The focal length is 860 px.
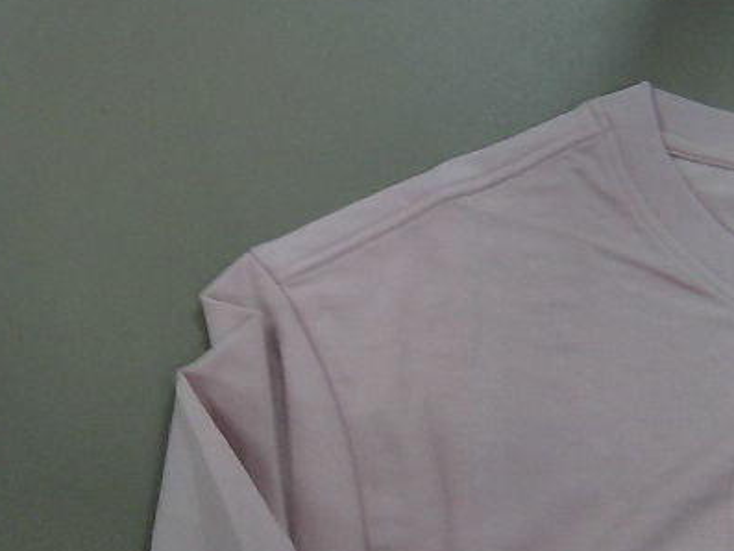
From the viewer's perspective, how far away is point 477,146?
1.007ft

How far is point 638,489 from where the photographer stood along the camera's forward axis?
25.9 centimetres

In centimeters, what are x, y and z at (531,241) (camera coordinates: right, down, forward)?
(5.5, -1.1, 29.1)

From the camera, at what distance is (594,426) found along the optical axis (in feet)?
0.874

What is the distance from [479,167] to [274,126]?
0.242 ft

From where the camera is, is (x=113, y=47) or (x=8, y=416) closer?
(x=8, y=416)

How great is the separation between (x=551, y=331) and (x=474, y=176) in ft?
0.198

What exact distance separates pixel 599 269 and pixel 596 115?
0.060 m

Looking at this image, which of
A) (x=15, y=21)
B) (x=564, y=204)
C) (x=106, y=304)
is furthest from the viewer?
(x=15, y=21)

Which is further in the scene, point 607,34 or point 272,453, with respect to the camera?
point 607,34

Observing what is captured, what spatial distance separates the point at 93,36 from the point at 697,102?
0.223 metres

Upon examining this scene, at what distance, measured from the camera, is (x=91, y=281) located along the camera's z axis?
10.91 inches

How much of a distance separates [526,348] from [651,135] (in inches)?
3.70

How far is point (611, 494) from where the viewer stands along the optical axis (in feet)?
0.847

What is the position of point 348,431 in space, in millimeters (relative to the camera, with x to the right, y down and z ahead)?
(-6, 47, 260)

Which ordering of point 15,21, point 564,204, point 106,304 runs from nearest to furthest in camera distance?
point 106,304, point 564,204, point 15,21

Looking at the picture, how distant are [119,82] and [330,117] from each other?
7.9cm

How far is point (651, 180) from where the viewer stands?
0.302 meters

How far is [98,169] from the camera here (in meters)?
0.294

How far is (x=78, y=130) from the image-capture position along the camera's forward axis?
0.300m

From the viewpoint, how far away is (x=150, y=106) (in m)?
0.306

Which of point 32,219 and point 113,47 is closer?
point 32,219

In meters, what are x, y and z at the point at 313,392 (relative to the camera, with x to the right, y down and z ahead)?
(-0.016, 0.036, 0.263)
